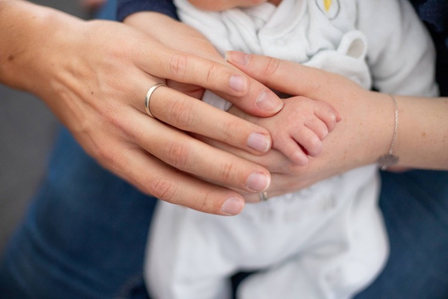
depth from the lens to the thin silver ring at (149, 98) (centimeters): 37.7
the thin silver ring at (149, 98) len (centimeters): 2.0
